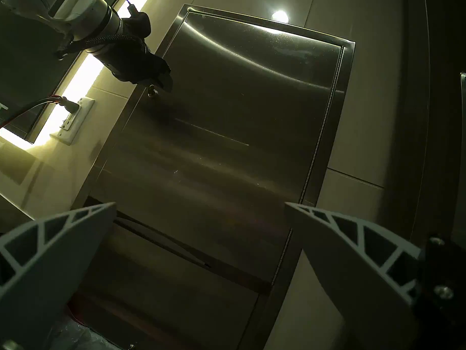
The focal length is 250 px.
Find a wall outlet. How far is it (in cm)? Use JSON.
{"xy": [66, 133], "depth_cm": 55.5}
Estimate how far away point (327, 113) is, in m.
0.474
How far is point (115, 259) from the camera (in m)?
0.457
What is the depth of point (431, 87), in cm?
42.2
